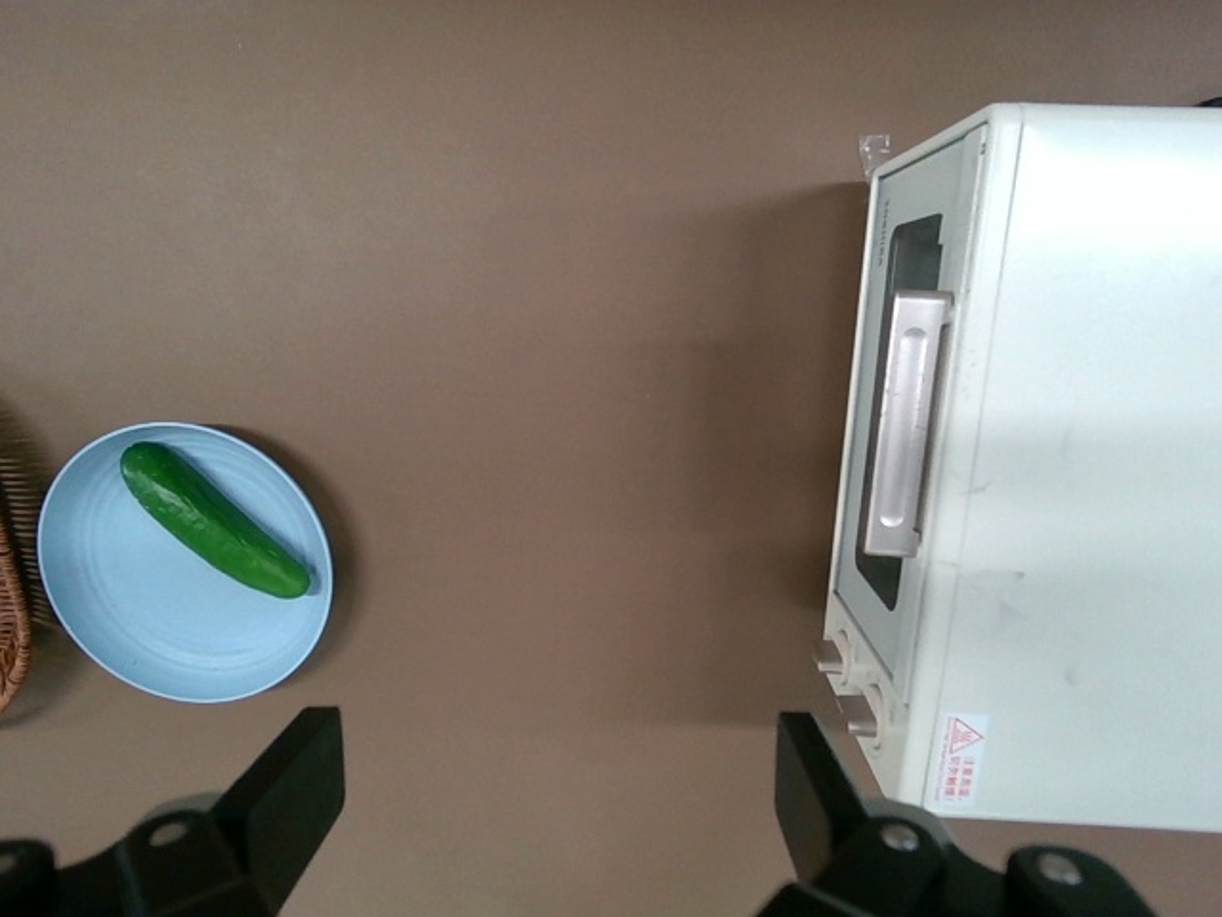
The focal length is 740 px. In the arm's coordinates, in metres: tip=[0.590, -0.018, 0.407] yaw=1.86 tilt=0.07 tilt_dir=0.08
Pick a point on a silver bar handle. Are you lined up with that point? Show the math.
Silver bar handle: at (907, 442)
Going straight down, the gripper lands at: (616, 425)
Gap right in the image ~ 0.149 m
Gap up in the image ~ 0.017 m, after correcting for the viewing angle (in raw pixels, the point is below the landing spot)
Image right, in the arm's axes = (cos(yaw), sin(yaw)) = (cos(1.86), sin(1.86)) = (-0.285, 0.958)
Image up, in the arm's axes = (-sin(yaw), cos(yaw)) = (-0.958, -0.285)
Move = gap right * image right + gap up * image up = 0.149 * (-0.285, 0.958) + 0.017 * (-0.958, -0.285) = (-0.059, 0.138) m
Goal = tip + move = (0.590, -0.018) + (-0.059, 0.138) = (0.531, 0.120) m
Length of the move = sqrt((-0.059)**2 + 0.138**2) = 0.150 m
Lined up (within 0.02 m)? 0.150 >= 0.02, so no
